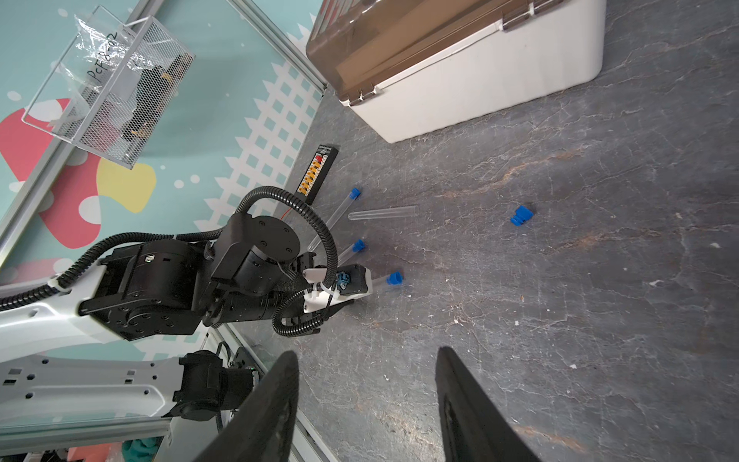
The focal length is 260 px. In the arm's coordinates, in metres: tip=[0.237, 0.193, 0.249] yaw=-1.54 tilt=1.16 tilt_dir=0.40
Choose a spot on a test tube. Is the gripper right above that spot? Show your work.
Test tube: pixel (412, 210)
Spot straight below the gripper: (520, 389)
Error right in the picture ≈ -0.092 m
Error up in the picture ≈ 0.233 m
Picture right, in the arm's axes = (cos(yaw), sin(yaw)) = (cos(-1.54), sin(-1.54)) = (0.031, -1.000)
Picture up, in the arm's axes = (-sin(yaw), cos(yaw)) = (1.000, 0.031)
Move = error right · picture right + error up · picture up = -0.092 · (0.031, -1.000) + 0.233 · (1.000, 0.031) = (0.230, 0.099) m
New position = tip + move = (0.237, 0.193) + (0.230, 0.099) = (0.467, 0.292) m
Length of the move = √(0.230² + 0.099²) = 0.250 m
Lined up (within 0.02 m)? 0.250 ≥ 0.02, so no
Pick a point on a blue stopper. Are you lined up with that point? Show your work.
Blue stopper: pixel (393, 280)
Spot straight below the gripper: (520, 389)
Error right in the picture ≈ -0.131 m
Error up in the picture ≈ 0.132 m
Picture right, in the arm's axes = (cos(yaw), sin(yaw)) = (cos(-1.54), sin(-1.54)) = (0.031, -1.000)
Picture up, in the arm's axes = (-sin(yaw), cos(yaw)) = (1.000, 0.031)
Move = error right · picture right + error up · picture up = -0.131 · (0.031, -1.000) + 0.132 · (1.000, 0.031) = (0.128, 0.135) m
New position = tip + move = (0.237, 0.193) + (0.128, 0.135) = (0.365, 0.328) m
Length of the move = √(0.128² + 0.135²) = 0.186 m
Lined up (within 0.02 m)? 0.186 ≥ 0.02, so no
